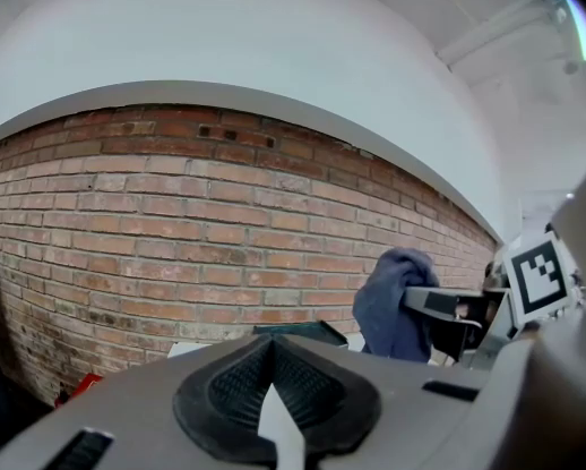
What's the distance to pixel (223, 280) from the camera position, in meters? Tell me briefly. It's roughly 0.44 metres from the lens.
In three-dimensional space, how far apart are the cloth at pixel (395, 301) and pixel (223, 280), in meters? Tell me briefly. Straight line: 0.41 metres.
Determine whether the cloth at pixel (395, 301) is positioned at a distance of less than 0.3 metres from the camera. yes
